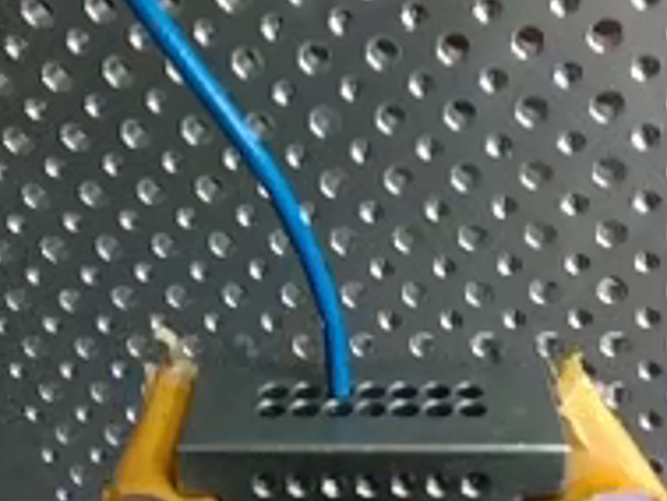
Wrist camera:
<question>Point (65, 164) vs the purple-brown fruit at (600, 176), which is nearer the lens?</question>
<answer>no purple-brown fruit visible</answer>
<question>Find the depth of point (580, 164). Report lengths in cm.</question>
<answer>29.9 centimeters</answer>
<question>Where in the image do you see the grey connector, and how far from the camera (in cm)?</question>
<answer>(368, 439), 11.0 centimeters</answer>
